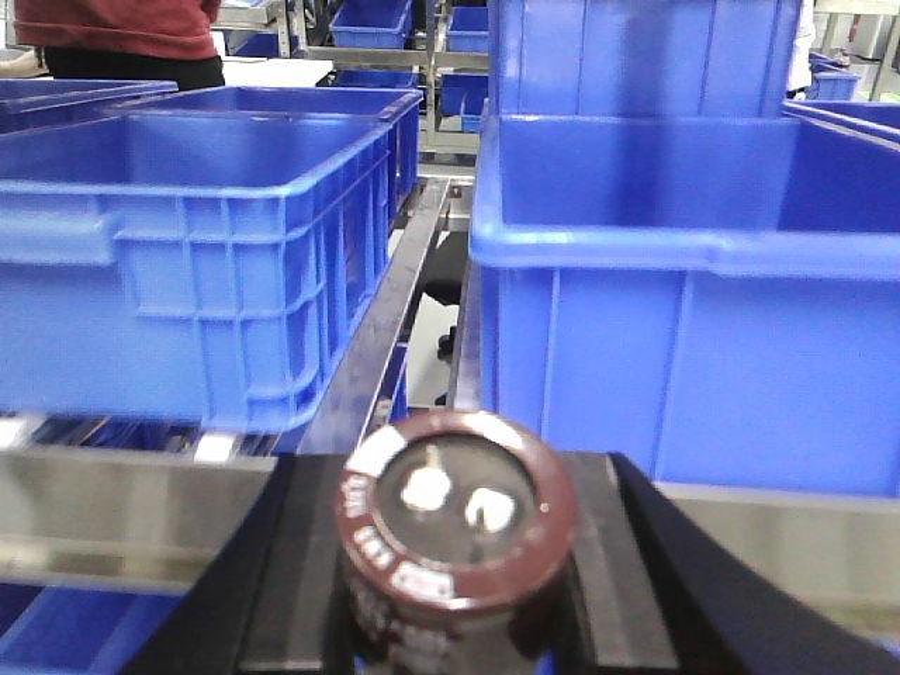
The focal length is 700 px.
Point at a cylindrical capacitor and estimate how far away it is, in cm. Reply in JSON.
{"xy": [457, 499], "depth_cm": 8.8}
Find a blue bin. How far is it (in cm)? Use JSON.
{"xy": [191, 260], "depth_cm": 41.1}
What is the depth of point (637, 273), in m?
0.341
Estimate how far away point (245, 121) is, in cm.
77.5
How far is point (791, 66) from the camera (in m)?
0.713
